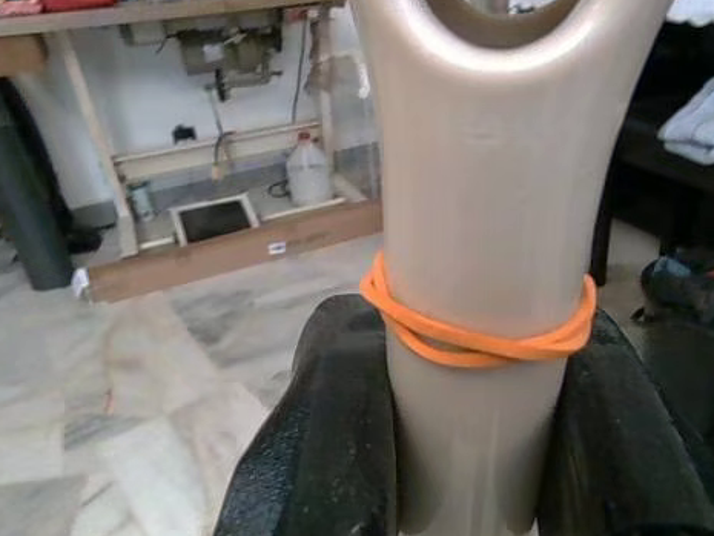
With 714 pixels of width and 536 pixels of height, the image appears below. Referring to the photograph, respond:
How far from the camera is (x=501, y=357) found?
0.059 metres

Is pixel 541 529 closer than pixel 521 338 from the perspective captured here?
No

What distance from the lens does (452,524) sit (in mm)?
76

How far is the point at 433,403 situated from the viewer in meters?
0.068

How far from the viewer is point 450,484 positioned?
0.238 ft

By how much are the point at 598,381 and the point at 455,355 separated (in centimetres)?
2.5

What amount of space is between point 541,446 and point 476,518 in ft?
0.040

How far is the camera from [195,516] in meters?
1.054

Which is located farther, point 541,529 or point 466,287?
point 541,529

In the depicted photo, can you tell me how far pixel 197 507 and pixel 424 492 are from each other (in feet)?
3.605

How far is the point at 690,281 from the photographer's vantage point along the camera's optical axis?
1.002 m

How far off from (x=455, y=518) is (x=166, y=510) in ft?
3.658

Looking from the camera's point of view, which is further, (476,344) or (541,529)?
(541,529)

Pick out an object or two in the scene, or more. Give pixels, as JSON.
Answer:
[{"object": "orange rubber band", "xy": [473, 338]}]

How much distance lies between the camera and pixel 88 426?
4.195 feet

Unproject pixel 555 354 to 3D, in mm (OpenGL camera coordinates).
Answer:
(20, -9, -61)

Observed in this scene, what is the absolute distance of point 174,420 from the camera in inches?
49.72

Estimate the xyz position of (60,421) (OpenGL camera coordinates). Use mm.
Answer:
(-591, -309, -1298)
